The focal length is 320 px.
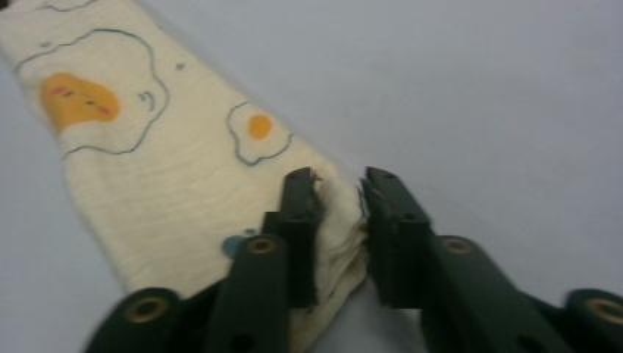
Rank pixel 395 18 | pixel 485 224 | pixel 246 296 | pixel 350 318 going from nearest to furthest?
pixel 246 296 < pixel 350 318 < pixel 485 224 < pixel 395 18

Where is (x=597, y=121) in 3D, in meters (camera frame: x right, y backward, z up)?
(0.102, -0.113, 0.020)

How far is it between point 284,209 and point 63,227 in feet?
0.40

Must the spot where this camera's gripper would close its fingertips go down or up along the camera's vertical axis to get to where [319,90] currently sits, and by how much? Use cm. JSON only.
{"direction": "up", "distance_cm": 4.5}

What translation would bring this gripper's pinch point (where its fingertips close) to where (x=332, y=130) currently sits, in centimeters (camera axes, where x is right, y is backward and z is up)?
(0.0, -2.1, 2.6)

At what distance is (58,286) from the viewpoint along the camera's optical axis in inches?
5.06

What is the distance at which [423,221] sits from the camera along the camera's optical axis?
70 mm

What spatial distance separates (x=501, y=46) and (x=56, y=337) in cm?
21.2

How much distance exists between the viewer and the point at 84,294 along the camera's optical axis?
0.410ft

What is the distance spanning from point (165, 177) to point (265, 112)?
1.76 inches

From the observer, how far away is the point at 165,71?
15.8 centimetres

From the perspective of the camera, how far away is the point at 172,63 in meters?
0.16

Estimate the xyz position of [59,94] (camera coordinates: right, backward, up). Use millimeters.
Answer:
(-122, -154, 40)

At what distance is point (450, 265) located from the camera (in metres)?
0.06

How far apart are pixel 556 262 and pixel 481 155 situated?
1.62 inches

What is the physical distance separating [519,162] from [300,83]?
9.5 centimetres

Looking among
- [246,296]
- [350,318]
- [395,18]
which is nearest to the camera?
[246,296]

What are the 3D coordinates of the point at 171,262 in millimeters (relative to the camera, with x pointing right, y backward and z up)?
(-42, -95, -26)

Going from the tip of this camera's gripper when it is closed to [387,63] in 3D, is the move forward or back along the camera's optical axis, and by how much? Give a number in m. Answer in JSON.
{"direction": "forward", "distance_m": 0.031}

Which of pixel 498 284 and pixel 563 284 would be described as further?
pixel 563 284

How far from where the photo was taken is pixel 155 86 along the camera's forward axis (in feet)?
0.50

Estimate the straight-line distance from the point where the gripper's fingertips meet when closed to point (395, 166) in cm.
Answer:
2.7

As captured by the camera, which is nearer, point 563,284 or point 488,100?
point 563,284

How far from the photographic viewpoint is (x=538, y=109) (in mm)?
119

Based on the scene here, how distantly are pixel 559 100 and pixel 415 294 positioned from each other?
0.333 ft

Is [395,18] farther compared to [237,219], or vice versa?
[395,18]

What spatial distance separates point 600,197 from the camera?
0.10 metres
